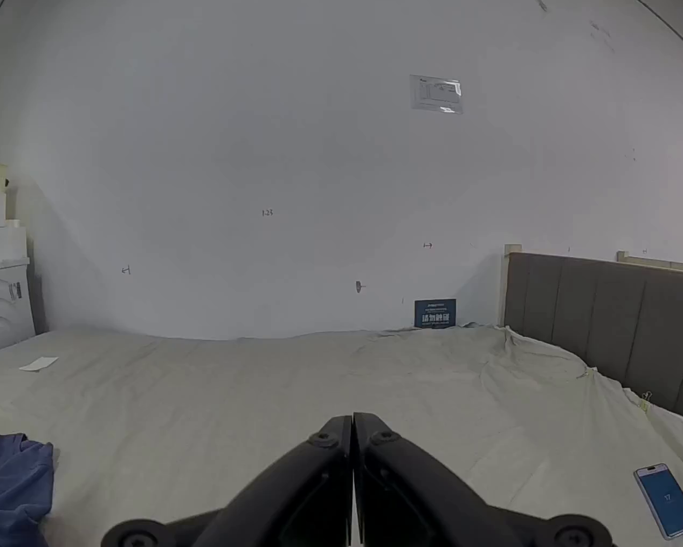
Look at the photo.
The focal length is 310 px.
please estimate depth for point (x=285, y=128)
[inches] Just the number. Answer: 42.3
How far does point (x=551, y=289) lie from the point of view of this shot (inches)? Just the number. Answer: 31.1
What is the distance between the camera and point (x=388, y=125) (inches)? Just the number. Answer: 42.9
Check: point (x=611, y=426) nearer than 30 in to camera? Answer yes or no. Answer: Yes.
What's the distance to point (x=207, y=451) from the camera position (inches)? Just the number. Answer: 17.0
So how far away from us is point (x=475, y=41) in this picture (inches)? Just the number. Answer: 41.5
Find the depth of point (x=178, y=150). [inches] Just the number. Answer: 41.8
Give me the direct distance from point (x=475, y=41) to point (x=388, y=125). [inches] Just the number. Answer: 25.7
